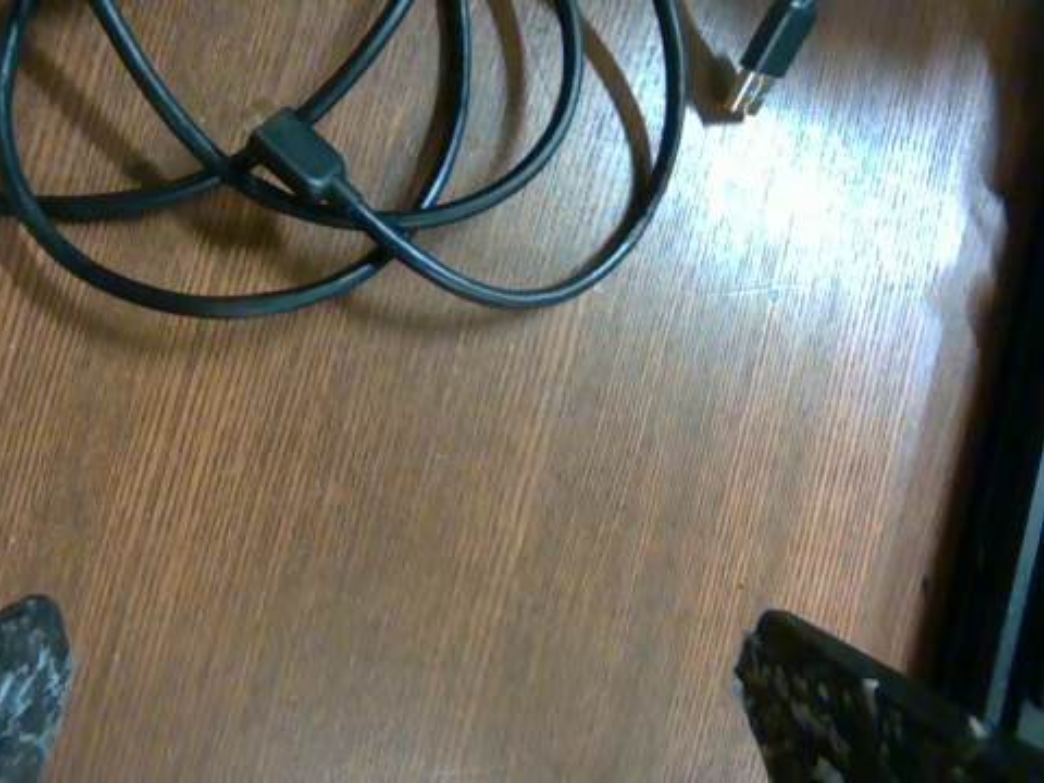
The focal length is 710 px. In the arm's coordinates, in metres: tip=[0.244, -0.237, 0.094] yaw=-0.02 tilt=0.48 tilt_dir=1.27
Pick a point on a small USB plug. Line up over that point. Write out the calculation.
Small USB plug: at (755, 83)
Going straight down, the gripper lands at: (364, 511)
Offset right in the image ≈ 0.120 m
Offset up in the image ≈ 0.132 m
Image right, in the arm's axes = (cos(yaw), sin(yaw)) = (cos(-0.02), sin(-0.02)) = (1.000, -0.020)
Image up, in the arm's axes = (-sin(yaw), cos(yaw)) = (0.020, 1.000)
Move = offset right × image right + offset up × image up = 0.120 × (1.000, -0.020) + 0.132 × (0.020, 1.000) = (0.123, 0.130) m
Target = tip + move = (0.244, -0.237) + (0.123, 0.130) = (0.367, -0.107) m
Length of the move = √(0.123² + 0.130²) = 0.179 m
Lined up before moving (within 0.02 m)? 0.179 ≥ 0.02, so no
